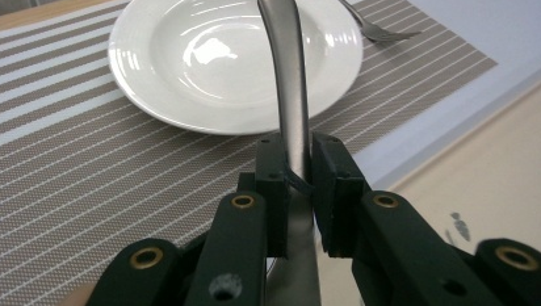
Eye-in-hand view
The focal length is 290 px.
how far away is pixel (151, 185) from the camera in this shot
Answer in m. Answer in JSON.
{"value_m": 0.207}
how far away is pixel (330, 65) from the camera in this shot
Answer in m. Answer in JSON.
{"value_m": 0.238}
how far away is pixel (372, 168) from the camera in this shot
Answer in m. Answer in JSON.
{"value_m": 0.223}
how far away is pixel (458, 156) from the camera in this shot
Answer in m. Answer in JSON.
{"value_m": 0.228}
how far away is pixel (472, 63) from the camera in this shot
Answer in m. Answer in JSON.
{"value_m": 0.290}
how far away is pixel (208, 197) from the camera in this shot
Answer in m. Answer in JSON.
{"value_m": 0.205}
